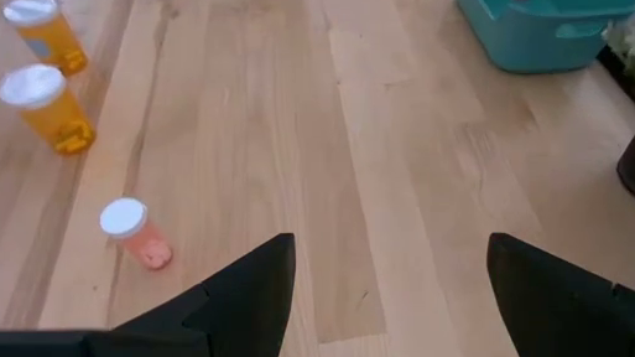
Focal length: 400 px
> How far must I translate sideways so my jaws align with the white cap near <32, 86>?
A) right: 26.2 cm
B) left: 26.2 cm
B)
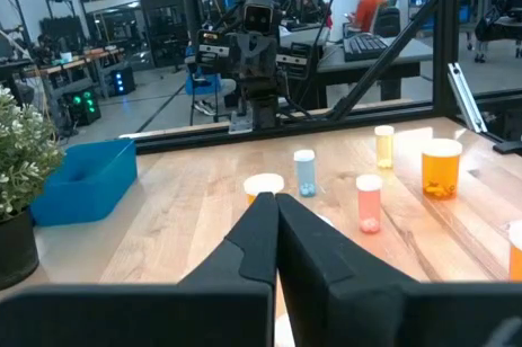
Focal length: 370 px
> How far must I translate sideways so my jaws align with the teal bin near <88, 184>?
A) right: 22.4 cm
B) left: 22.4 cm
B)
